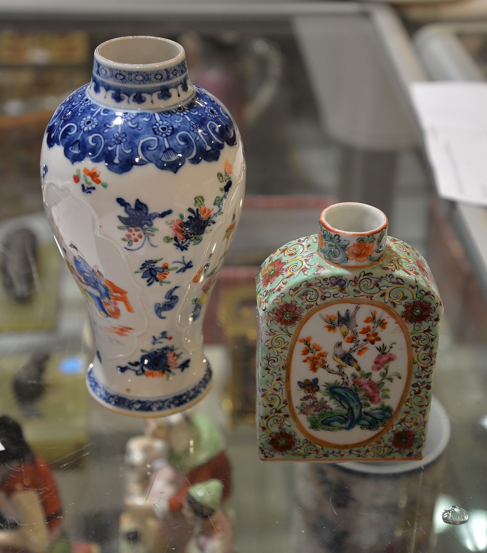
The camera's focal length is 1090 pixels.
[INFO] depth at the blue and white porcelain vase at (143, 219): 54.5 centimetres
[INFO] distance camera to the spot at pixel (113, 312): 59.0 centimetres
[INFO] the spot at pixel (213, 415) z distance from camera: 64.6 centimetres
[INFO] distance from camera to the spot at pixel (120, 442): 62.3 centimetres
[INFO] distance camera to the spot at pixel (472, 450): 61.6 centimetres
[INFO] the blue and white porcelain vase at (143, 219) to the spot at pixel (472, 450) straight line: 23.2 centimetres
